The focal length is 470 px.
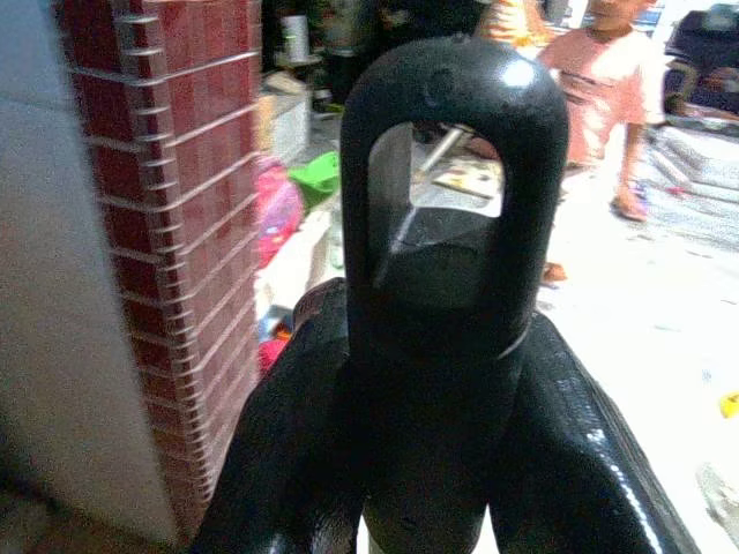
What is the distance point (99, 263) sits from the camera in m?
0.433

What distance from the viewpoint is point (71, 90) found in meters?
0.340

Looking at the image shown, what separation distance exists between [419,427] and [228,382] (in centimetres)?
57.3

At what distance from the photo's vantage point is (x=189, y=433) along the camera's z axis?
1.774 ft

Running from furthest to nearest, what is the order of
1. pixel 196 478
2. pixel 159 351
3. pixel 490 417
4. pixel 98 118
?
pixel 196 478, pixel 159 351, pixel 98 118, pixel 490 417

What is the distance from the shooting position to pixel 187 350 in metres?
0.467

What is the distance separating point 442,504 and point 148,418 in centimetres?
57.0

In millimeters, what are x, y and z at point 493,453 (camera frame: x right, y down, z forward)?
(17, 25, 65)

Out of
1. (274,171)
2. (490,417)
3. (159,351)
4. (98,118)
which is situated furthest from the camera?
(274,171)

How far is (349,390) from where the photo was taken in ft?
0.206

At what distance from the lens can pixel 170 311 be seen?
0.432 meters

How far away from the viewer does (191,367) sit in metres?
0.482

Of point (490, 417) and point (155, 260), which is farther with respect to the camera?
point (155, 260)

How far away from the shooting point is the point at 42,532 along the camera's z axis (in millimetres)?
799

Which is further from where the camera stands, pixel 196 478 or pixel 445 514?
pixel 196 478

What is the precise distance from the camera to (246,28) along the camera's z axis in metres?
0.423

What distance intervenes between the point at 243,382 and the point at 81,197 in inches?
13.14

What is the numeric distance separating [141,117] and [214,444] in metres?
0.424

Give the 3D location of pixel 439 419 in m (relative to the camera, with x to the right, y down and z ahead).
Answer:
(0.009, 0.019, 0.060)

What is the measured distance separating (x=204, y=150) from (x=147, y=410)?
32.0 centimetres

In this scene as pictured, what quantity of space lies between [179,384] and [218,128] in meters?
0.263

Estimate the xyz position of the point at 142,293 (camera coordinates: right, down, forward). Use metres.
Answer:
(-0.208, 0.020, 0.430)
